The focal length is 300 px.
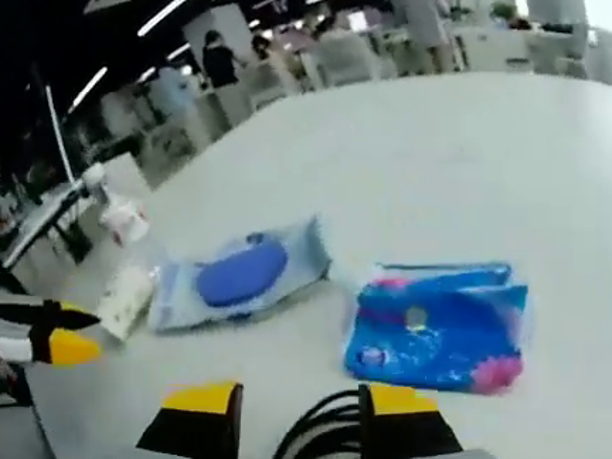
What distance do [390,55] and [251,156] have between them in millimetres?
2722

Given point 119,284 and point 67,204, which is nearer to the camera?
point 119,284

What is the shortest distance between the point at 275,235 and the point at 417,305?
19.6 centimetres

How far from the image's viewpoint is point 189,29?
375.8cm

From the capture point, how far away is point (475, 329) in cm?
17.9

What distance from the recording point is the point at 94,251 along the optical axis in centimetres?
56.9

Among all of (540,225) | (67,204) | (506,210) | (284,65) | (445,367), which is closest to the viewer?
(445,367)

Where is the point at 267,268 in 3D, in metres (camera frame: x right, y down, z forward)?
(-0.040, 0.040, 0.305)

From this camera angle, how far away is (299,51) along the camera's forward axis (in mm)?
3120

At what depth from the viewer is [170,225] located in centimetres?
50.3

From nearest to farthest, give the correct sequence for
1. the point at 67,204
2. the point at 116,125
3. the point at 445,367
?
the point at 445,367 < the point at 67,204 < the point at 116,125

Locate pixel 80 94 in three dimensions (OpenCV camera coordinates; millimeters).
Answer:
(-3738, -2336, 3576)

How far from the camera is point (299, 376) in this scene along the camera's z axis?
20.8cm

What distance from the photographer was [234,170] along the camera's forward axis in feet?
2.03

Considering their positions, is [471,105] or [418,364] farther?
[471,105]

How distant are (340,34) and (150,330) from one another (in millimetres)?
2562

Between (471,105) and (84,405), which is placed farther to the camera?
(471,105)

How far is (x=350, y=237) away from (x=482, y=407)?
21.7 centimetres

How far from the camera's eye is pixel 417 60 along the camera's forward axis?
234.0 centimetres

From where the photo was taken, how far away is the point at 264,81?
260.3 centimetres

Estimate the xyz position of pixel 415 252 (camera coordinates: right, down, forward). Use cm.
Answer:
(10.5, 2.2, 27.1)

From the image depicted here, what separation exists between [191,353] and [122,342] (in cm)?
12.1

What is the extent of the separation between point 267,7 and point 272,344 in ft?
12.47
